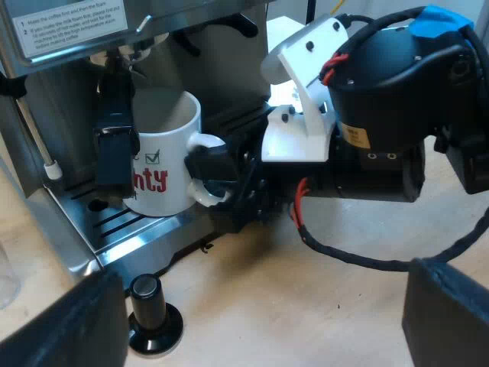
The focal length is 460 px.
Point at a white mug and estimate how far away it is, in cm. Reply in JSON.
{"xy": [166, 114], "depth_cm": 43.6}
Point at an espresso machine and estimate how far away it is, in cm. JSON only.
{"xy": [216, 41], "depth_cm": 50.2}
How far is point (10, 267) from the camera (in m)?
0.429
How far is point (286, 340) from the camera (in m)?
0.409
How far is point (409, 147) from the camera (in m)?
0.268
